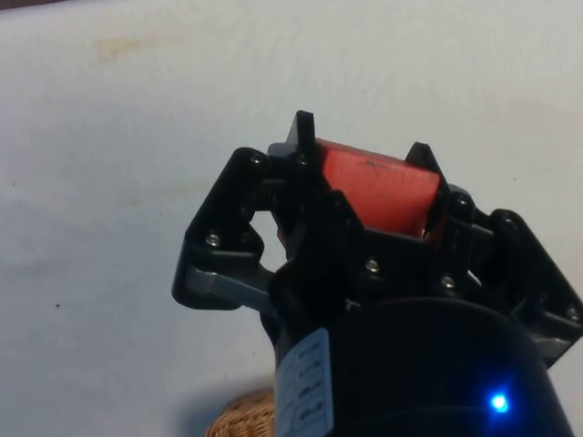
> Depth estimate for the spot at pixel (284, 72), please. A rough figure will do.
0.47 m.
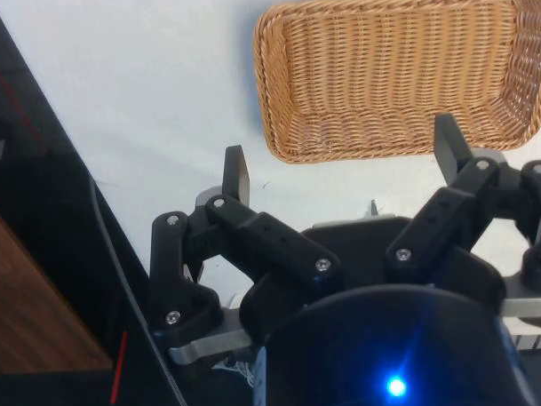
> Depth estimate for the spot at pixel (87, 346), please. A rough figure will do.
1.16 m.
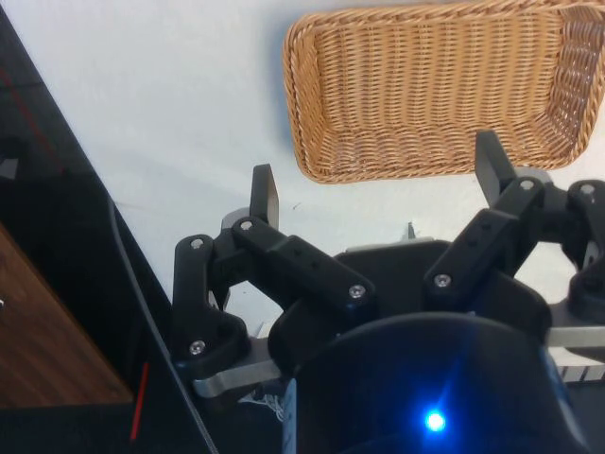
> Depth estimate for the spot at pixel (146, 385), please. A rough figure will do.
1.28 m.
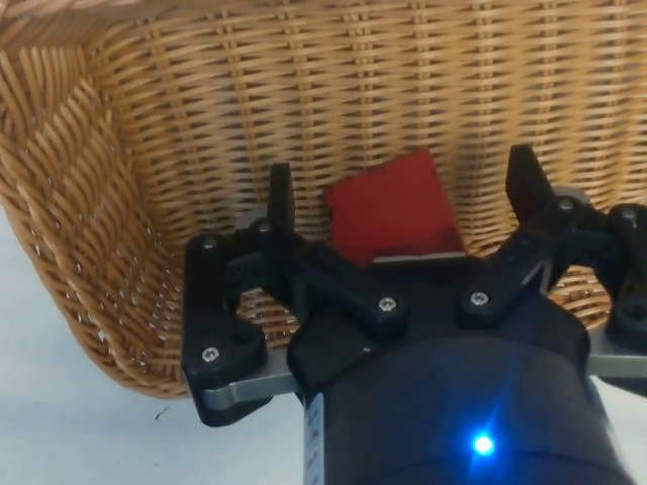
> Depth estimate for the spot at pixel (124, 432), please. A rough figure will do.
0.41 m.
